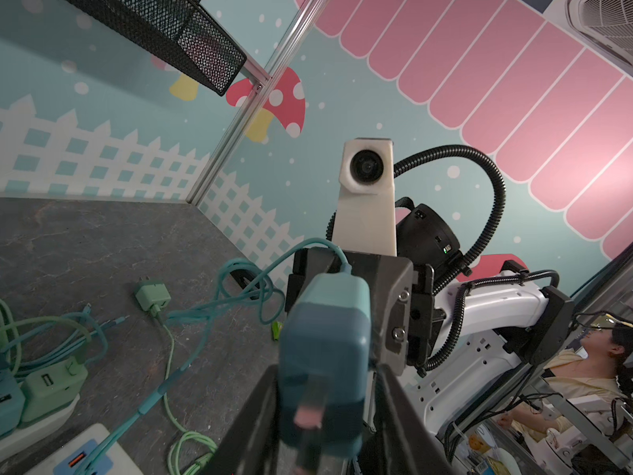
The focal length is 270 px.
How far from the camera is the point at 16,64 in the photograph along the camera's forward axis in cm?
40.1

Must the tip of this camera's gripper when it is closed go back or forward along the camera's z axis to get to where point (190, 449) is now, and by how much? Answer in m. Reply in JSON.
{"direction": "forward", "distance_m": 0.252}

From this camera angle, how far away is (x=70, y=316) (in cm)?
37.2

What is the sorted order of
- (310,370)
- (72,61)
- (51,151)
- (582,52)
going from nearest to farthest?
(310,370)
(72,61)
(51,151)
(582,52)

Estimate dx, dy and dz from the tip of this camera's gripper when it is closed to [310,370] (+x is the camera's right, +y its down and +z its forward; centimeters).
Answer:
(-0.5, -1.3, -2.0)

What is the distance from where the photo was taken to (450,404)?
40.8 centimetres

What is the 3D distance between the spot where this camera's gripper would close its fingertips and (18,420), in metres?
0.308

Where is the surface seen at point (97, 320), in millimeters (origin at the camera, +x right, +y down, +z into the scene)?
(-316, 111, 397)

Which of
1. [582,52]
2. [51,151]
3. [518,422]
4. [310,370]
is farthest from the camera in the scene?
[518,422]

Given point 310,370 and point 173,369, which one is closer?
point 310,370

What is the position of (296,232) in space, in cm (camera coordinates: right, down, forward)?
(-5.9, -1.7, 83.0)

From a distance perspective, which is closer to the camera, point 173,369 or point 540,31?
point 173,369

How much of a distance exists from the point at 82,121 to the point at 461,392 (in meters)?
0.802

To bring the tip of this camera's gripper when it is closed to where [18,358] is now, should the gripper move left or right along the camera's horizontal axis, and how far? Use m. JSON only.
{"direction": "left", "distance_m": 0.317}

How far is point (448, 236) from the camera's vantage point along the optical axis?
0.242 m

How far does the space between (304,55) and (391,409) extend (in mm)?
924

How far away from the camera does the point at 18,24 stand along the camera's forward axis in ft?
1.240

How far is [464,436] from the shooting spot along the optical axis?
70.7 centimetres

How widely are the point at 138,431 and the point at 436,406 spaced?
0.409 m

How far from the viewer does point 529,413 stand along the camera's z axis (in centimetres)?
106.9

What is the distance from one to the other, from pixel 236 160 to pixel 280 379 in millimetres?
882

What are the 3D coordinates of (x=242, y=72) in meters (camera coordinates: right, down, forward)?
(-0.209, -0.438, 0.748)

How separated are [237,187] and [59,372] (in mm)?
678

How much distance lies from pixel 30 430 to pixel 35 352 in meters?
0.102

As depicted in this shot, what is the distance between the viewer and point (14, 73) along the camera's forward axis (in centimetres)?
40.6

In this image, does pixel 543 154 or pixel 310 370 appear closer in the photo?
pixel 310 370

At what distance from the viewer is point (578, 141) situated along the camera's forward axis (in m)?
0.597
